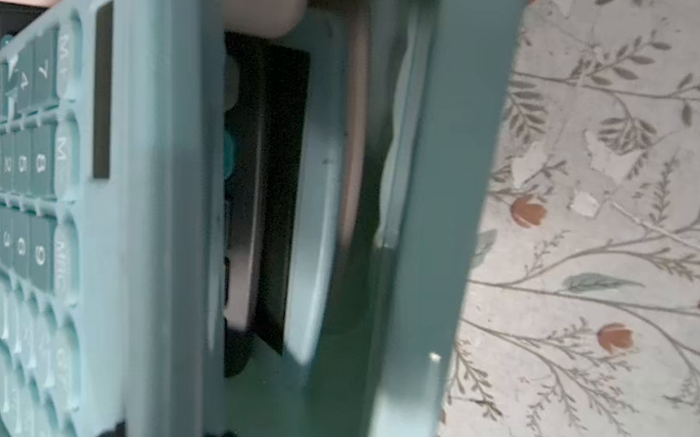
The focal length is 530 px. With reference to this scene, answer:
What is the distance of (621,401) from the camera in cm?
27.4

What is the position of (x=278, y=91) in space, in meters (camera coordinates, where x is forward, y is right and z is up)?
(0.162, -0.022, 0.036)

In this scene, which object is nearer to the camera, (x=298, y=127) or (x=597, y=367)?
(x=298, y=127)

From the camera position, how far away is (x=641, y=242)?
25.1 cm

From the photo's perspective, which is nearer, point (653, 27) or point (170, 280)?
point (170, 280)

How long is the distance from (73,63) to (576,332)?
229mm

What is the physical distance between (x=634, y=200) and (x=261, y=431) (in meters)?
0.163

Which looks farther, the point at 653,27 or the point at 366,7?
the point at 653,27

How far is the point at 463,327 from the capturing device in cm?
27.3

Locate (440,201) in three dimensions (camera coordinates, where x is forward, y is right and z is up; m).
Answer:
(0.104, 0.014, 0.003)

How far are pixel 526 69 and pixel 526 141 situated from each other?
27mm

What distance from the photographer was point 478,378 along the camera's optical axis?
0.923 ft

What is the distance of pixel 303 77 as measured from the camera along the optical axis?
0.517 feet

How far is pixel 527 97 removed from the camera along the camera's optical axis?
0.237 m

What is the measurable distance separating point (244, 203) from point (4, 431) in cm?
10.9

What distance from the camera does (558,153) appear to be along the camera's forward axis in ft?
0.797

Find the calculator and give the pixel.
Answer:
[94, 186]

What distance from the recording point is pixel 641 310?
26.0 cm
